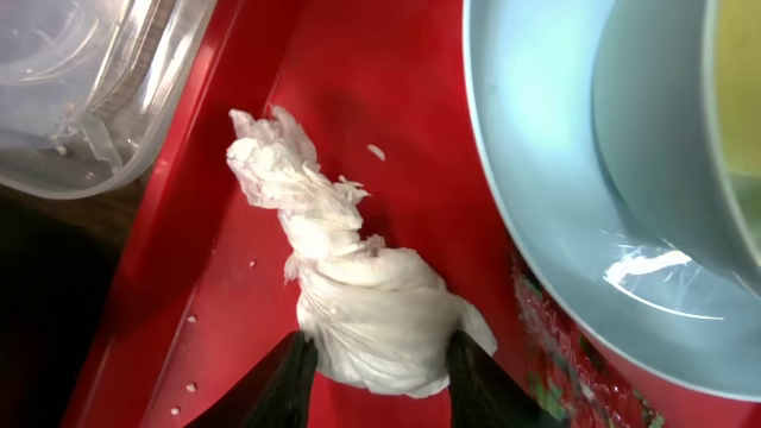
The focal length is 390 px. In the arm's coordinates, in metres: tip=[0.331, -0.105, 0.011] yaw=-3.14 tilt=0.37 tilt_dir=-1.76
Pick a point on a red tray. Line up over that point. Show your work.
Red tray: at (392, 96)
Going straight down, the gripper lands at: (377, 351)
Gap right in the picture ≈ 0.004 m
Gap up in the picture ≈ 0.065 m
Picture right, in the arm's axes = (cos(yaw), sin(yaw)) = (cos(-3.14), sin(-3.14)) = (-1.000, -0.002)
Picture up, in the arm's axes = (-sin(yaw), cos(yaw)) = (0.002, -1.000)
Move = gap right · picture right + gap up · picture up = 0.004 · (-1.000, -0.002) + 0.065 · (0.002, -1.000) = (-0.004, -0.065) m
New position = tip + move = (0.331, -0.105) + (-0.004, -0.065) = (0.327, -0.170) m
Distance to move = √((-0.004)² + (-0.065)²) = 0.065 m
Lined up already (within 0.02 m)? 0.065 ≥ 0.02, so no
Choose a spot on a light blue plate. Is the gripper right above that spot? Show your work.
Light blue plate: at (536, 155)
Going straight down, the gripper lands at: (377, 351)
Gap right in the picture ≈ 0.043 m
Gap up in the picture ≈ 0.049 m
Picture right, in the arm's axes = (cos(yaw), sin(yaw)) = (cos(-3.14), sin(-3.14)) = (-1.000, -0.002)
Picture up, in the arm's axes = (-sin(yaw), cos(yaw)) = (0.002, -1.000)
Move = gap right · picture right + gap up · picture up = 0.043 · (-1.000, -0.002) + 0.049 · (0.002, -1.000) = (-0.043, -0.049) m
New position = tip + move = (0.331, -0.105) + (-0.043, -0.049) = (0.288, -0.154) m
Distance to move = √((-0.043)² + (-0.049)²) = 0.065 m
Lined up (within 0.02 m)? 0.065 ≥ 0.02, so no
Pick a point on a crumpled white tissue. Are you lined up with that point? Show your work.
Crumpled white tissue: at (356, 296)
Going straight down, the gripper lands at: (377, 351)
Gap right in the picture ≈ -0.006 m
Gap up in the picture ≈ 0.015 m
Picture right, in the arm's axes = (cos(yaw), sin(yaw)) = (cos(-3.14), sin(-3.14)) = (-1.000, -0.002)
Picture up, in the arm's axes = (-sin(yaw), cos(yaw)) = (0.002, -1.000)
Move = gap right · picture right + gap up · picture up = -0.006 · (-1.000, -0.002) + 0.015 · (0.002, -1.000) = (0.006, -0.015) m
New position = tip + move = (0.331, -0.105) + (0.006, -0.015) = (0.337, -0.120) m
Distance to move = √(0.006² + (-0.015)²) = 0.016 m
Lined up (within 0.02 m)? 0.016 < 0.02, so yes
